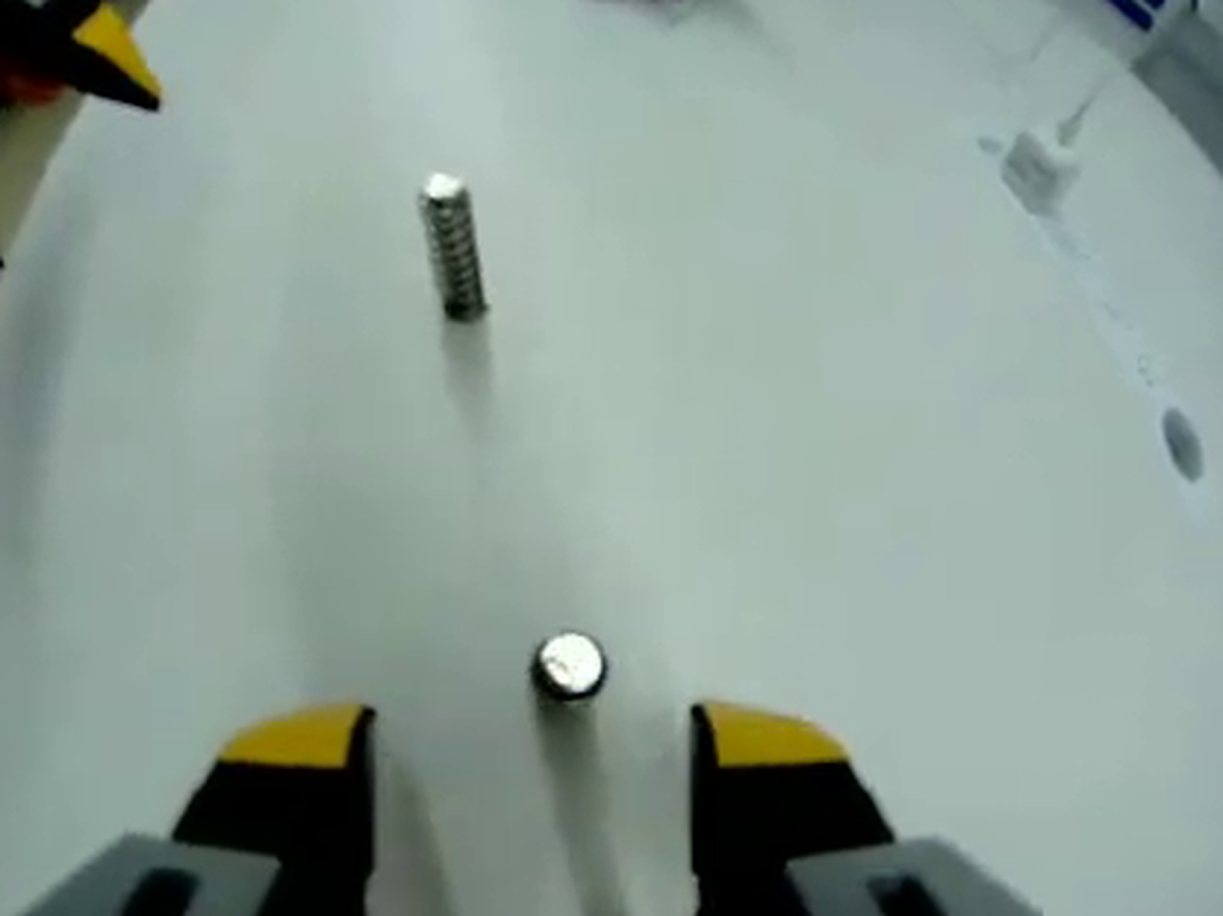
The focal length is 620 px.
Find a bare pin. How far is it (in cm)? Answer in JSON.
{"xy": [567, 670], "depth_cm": 10.8}
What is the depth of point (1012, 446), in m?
0.188
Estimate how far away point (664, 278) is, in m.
0.225
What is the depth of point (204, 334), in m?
0.219
